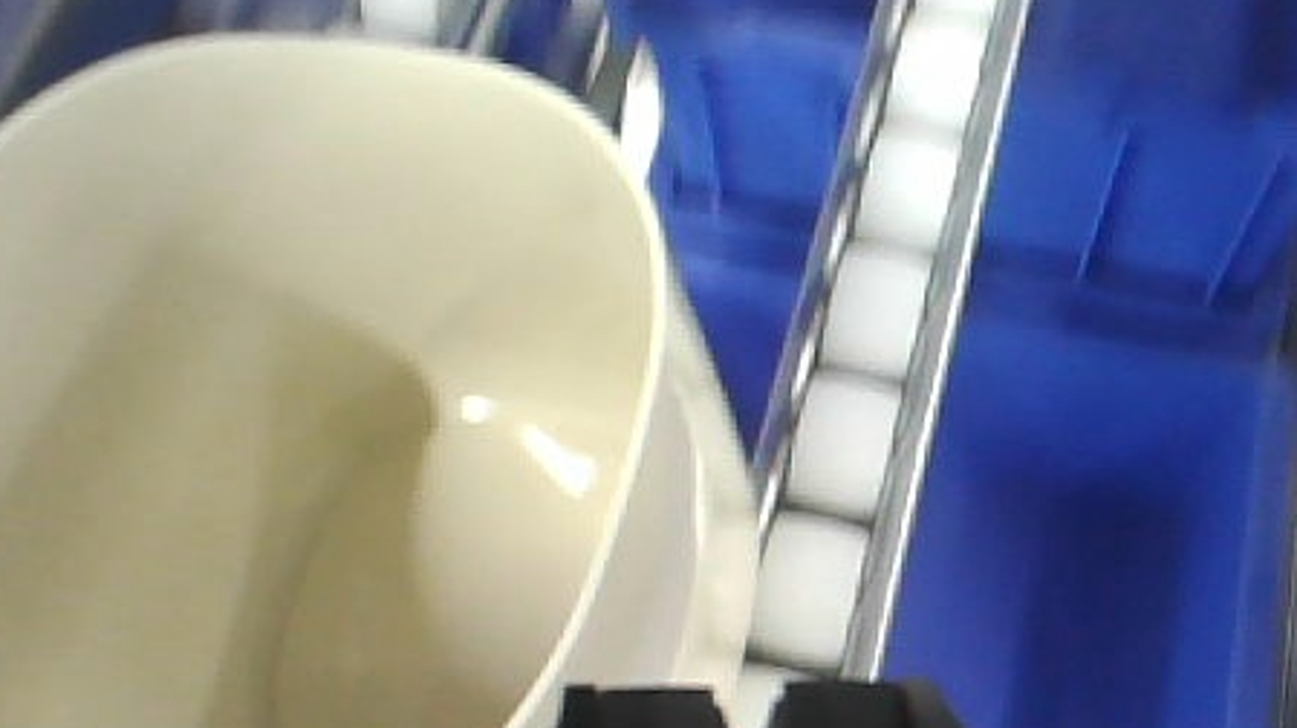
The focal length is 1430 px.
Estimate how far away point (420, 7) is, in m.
0.378
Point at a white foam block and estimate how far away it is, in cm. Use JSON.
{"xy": [876, 299], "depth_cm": 33.4}
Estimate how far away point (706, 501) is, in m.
0.255
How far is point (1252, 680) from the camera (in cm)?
67.9
